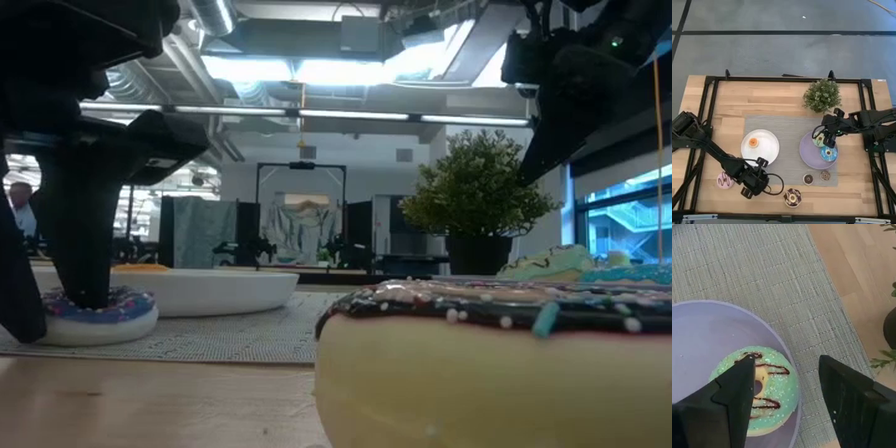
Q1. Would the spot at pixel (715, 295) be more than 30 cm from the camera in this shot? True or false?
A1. False.

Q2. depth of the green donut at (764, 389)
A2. 17.4 cm.

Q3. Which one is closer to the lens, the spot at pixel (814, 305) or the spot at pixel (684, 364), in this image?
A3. The spot at pixel (684, 364).

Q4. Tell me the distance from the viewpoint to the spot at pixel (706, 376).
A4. 21.1 cm.

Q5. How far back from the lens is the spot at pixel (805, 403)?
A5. 22.3 cm.

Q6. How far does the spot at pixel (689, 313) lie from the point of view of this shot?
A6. 21.2 cm.

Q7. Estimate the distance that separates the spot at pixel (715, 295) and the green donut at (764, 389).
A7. 13.3 cm.

